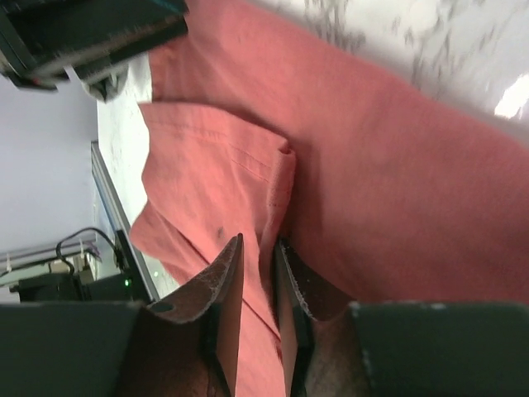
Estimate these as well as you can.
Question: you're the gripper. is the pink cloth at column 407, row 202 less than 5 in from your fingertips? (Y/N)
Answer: Y.

